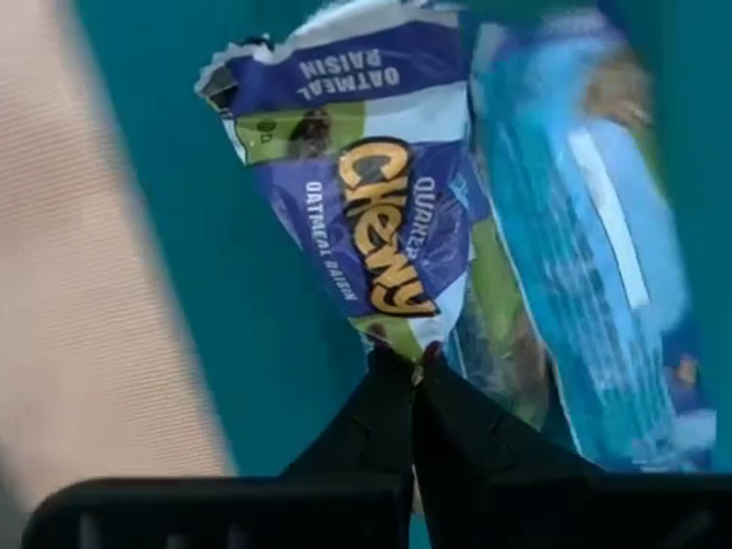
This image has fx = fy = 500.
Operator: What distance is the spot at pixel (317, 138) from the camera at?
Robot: 3.3 inches.
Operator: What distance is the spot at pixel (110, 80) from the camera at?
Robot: 5.2 inches.
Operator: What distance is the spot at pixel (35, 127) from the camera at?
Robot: 5.7 inches.
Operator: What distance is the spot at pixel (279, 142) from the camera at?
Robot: 3.3 inches.
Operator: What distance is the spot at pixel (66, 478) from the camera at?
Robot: 7.4 inches.
